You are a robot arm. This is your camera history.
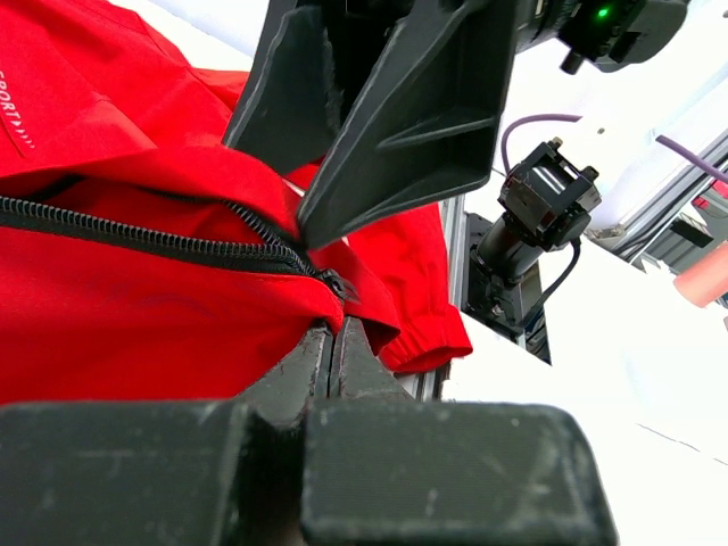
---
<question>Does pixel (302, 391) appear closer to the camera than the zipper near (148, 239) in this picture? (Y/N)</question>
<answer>Y</answer>
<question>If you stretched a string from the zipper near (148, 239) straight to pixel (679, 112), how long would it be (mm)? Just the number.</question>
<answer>456</answer>
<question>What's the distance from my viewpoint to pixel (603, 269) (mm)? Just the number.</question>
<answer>691</answer>
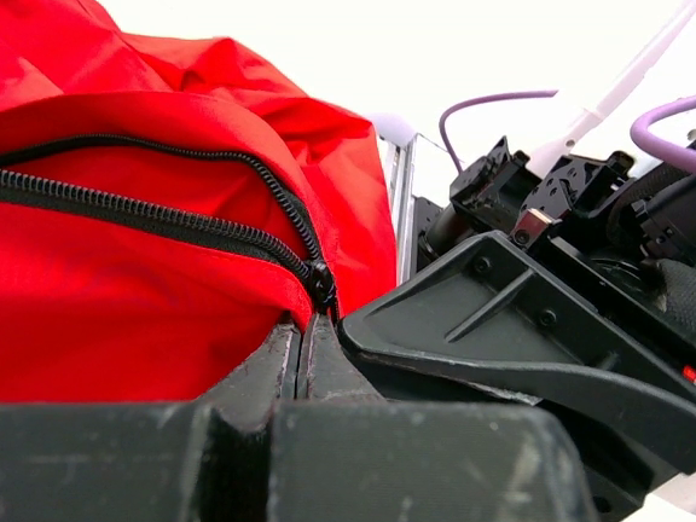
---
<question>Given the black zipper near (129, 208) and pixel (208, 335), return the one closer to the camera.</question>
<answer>black zipper near (129, 208)</answer>
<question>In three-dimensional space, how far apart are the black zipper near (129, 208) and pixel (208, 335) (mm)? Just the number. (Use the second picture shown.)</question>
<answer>52</answer>
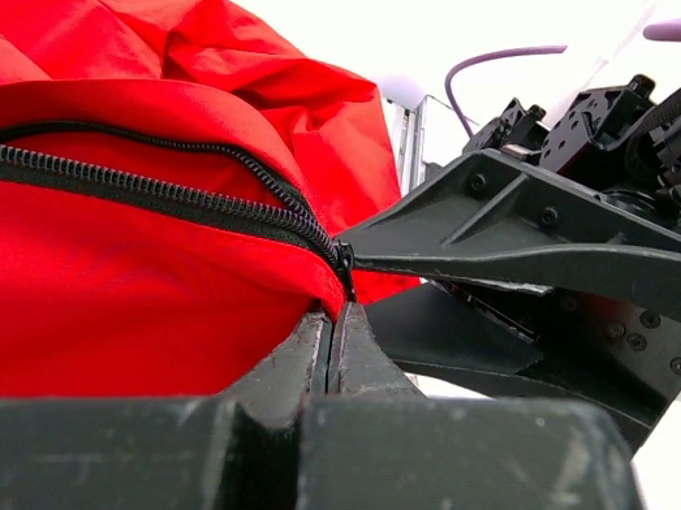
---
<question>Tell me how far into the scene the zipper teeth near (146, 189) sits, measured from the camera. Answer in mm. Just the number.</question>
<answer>127</answer>
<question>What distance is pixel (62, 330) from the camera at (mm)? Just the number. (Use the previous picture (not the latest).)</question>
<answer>152</answer>
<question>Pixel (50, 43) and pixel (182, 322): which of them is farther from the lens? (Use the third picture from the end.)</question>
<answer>pixel (50, 43)</answer>
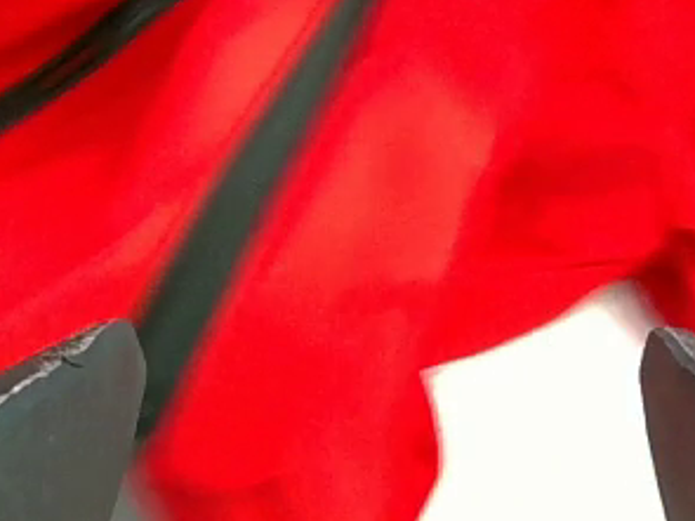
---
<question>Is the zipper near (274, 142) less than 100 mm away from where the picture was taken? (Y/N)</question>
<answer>N</answer>
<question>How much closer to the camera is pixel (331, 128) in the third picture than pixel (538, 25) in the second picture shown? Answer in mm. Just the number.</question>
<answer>227</answer>
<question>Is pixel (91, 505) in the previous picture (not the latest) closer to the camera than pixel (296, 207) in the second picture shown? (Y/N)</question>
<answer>Y</answer>
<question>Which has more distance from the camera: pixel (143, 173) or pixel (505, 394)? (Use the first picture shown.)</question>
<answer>pixel (505, 394)</answer>
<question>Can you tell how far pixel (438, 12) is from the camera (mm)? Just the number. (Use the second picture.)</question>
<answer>657</answer>
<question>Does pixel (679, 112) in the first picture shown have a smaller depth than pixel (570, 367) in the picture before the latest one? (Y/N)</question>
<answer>N</answer>
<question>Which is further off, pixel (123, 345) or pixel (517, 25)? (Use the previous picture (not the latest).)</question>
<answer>pixel (517, 25)</answer>
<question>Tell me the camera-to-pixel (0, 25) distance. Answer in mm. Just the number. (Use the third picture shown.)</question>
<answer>351</answer>
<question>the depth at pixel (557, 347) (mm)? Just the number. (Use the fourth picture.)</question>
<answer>464</answer>
